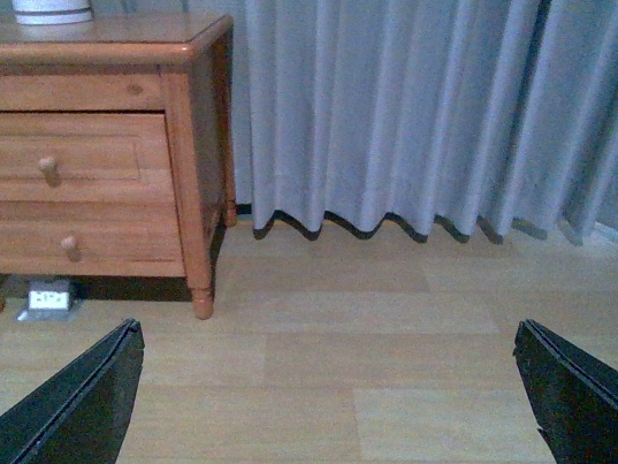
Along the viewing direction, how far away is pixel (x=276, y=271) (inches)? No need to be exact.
approx. 40 in
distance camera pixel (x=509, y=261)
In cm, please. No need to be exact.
approx. 108 cm
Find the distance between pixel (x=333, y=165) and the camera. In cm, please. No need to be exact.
approx. 105 cm
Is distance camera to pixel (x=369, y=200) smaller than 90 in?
yes
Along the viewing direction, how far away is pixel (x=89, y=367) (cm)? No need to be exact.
approx. 8 cm
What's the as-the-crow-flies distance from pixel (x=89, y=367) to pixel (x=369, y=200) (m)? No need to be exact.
approx. 0.99 m
